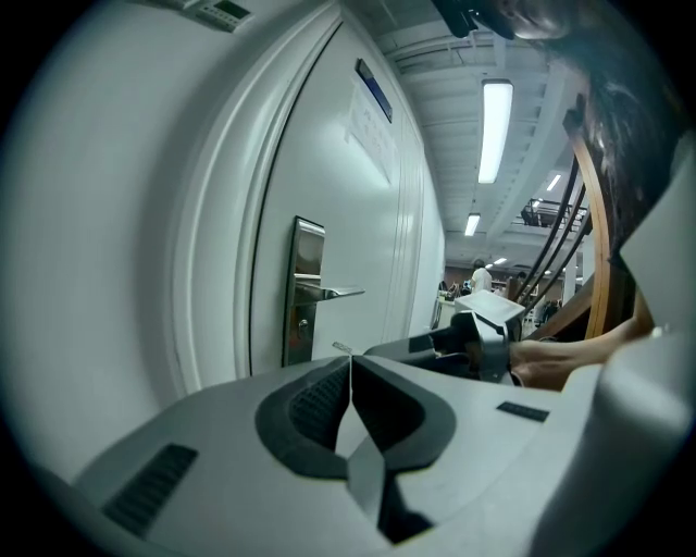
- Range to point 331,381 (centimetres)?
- It's about 8.3cm away.
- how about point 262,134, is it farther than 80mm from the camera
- yes
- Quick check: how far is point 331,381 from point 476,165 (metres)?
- approx 2.601m
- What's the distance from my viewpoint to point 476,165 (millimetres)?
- 1508mm, roughly.
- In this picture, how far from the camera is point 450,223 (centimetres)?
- About 340.9cm from the camera.
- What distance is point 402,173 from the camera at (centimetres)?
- Its depth is about 69.6cm.
